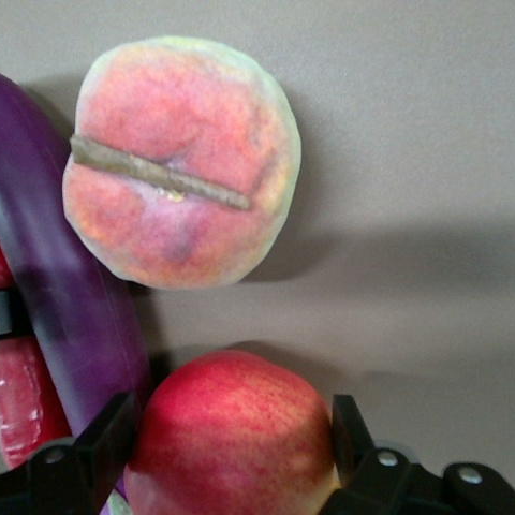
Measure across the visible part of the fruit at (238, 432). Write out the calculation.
Physical size ≈ 6.5 cm
Endpoints: (140, 432), (329, 432)
Apparent size = 329 − 140 = 189 px
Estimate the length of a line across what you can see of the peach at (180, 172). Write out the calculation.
Physical size ≈ 7.2 cm
Endpoints: (159, 287), (205, 41)
Apparent size = √((205 − 159)² + (287 − 41)²) = 250 px
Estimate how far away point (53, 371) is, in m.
0.160
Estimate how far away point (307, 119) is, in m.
0.164
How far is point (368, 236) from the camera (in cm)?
16.8
